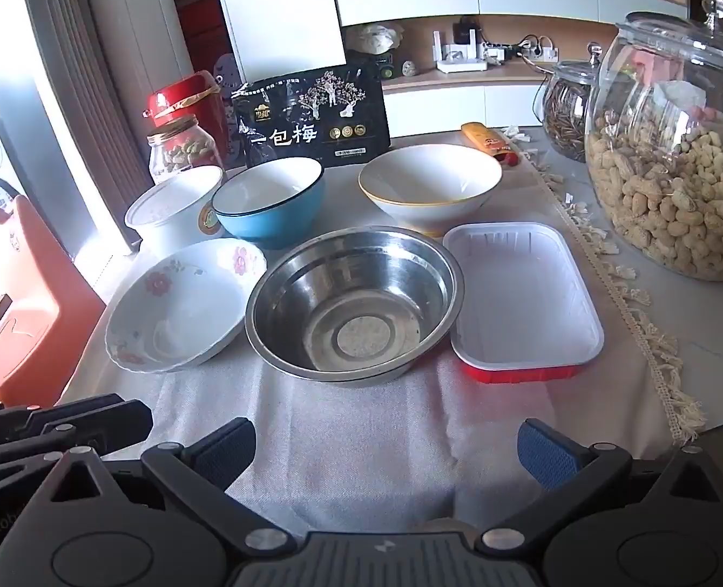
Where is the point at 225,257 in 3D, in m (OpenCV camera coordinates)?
(-0.154, -0.043, 0.441)

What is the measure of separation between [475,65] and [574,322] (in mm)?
1811

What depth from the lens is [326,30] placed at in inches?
55.26

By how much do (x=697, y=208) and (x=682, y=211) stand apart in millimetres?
16

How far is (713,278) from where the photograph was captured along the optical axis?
0.994ft

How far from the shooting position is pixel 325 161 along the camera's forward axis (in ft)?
2.026

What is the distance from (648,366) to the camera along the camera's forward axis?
0.264 meters

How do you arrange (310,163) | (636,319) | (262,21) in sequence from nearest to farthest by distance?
1. (636,319)
2. (310,163)
3. (262,21)

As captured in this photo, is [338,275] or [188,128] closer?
[338,275]

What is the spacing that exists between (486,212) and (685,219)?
232mm

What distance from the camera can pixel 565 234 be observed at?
0.404 m

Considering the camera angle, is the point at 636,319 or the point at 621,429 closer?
the point at 621,429

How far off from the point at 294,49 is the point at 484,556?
70.64 inches

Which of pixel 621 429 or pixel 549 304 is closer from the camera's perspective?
pixel 621 429

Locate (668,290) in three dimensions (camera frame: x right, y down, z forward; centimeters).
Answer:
(30.8, -1.0, 32.0)

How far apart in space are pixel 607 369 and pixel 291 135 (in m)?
0.549

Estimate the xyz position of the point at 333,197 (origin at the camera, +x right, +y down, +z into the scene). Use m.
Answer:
(-0.039, -0.133, 0.548)

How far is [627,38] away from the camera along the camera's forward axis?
0.924 ft

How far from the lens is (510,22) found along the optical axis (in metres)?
1.610

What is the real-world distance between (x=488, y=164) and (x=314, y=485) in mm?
370

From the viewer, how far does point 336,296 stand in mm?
380

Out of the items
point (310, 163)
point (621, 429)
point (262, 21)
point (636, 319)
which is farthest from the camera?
point (262, 21)

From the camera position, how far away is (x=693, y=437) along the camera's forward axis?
0.208m
